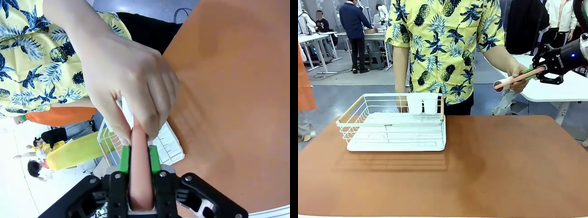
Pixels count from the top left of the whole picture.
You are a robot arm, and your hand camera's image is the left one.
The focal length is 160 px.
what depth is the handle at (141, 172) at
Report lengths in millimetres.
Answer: 112
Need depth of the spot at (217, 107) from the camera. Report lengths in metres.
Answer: 0.409
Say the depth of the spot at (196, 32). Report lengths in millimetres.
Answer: 395
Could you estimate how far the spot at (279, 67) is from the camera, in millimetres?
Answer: 249
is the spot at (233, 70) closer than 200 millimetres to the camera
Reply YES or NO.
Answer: NO.
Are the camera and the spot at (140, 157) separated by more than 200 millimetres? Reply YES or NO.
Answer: NO.
